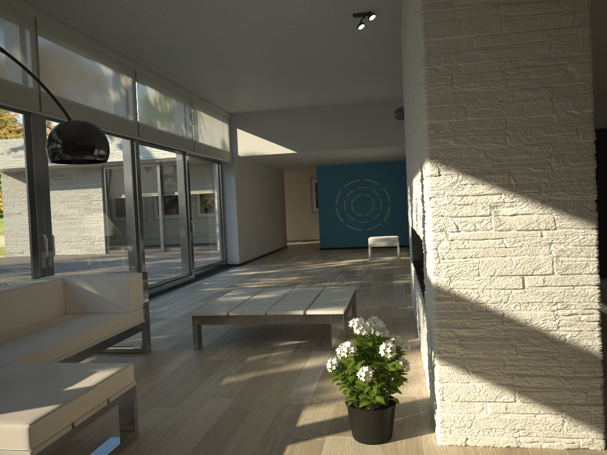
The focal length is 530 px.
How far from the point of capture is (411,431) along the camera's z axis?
8.29 ft

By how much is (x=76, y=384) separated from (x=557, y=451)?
6.91 ft

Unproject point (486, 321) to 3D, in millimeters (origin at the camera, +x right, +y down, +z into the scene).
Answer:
(809, 447, 2319)

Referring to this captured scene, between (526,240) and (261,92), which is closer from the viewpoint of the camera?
(526,240)

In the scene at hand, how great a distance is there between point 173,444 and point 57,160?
148cm

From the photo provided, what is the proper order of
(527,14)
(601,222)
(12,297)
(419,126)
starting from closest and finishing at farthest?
1. (527,14)
2. (419,126)
3. (12,297)
4. (601,222)

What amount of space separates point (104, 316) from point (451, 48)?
9.84ft

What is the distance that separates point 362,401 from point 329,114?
827 centimetres

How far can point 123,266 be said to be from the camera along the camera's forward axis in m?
6.31

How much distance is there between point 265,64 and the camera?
23.1 feet

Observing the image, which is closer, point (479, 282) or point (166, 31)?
point (479, 282)

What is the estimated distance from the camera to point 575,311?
7.39ft

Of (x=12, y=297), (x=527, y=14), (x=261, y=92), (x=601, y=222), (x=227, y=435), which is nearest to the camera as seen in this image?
(x=527, y=14)

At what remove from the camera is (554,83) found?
2.24 meters

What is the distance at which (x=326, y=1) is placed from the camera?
16.4ft

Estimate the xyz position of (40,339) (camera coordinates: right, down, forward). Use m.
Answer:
(-1.61, 0.73, 3.22)

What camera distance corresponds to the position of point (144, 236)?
7084mm

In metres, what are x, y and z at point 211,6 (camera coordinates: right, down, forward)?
(-0.87, -2.03, 4.97)

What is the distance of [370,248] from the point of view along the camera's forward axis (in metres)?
11.1

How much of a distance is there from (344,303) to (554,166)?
2.37 metres

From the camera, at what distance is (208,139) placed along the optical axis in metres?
9.25

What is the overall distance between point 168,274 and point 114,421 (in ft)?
16.6

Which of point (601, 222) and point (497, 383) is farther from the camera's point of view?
point (601, 222)
